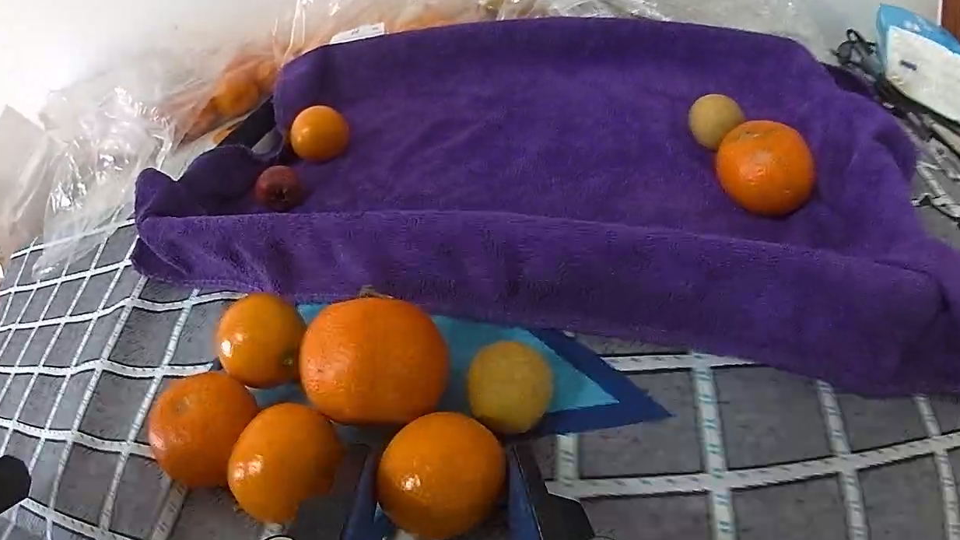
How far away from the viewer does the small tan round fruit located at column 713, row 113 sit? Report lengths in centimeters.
Around 17.0 centimeters.

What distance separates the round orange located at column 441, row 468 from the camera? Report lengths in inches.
Around 3.9 inches.

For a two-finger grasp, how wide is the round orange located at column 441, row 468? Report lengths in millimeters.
Around 28 millimeters.

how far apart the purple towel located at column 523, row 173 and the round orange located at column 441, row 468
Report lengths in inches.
Around 5.7 inches.

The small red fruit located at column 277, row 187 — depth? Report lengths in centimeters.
Around 21.6 centimeters.

